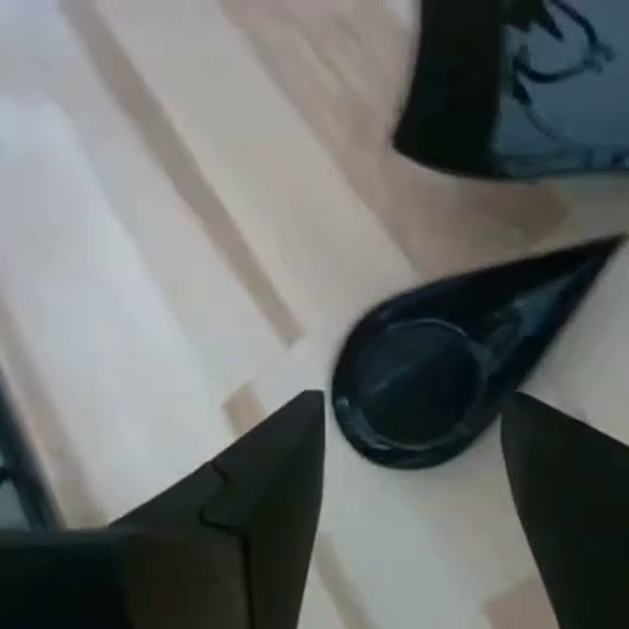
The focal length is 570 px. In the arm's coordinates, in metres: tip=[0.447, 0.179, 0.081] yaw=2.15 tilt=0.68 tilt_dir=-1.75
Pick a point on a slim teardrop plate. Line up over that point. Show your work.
Slim teardrop plate: pixel (448, 357)
Spot straight below the gripper: (495, 401)
Gap right in the image ≈ -0.012 m
Gap up in the image ≈ 0.013 m
Image right, in the arm's axes = (cos(yaw), sin(yaw)) = (cos(2.15), sin(2.15)) = (-0.547, 0.837)
Image up, in the arm's axes = (-sin(yaw), cos(yaw)) = (-0.837, -0.547)
Move = gap right × image right + gap up × image up = -0.012 × (-0.547, 0.837) + 0.013 × (-0.837, -0.547) = (-0.004, -0.017) m
Target = tip + move = (0.447, 0.179) + (-0.004, -0.017) = (0.443, 0.162) m
Distance to move = √((-0.004)² + (-0.017)²) = 0.017 m
Lined up already (within 0.02 m)? 0.017 < 0.02, so yes
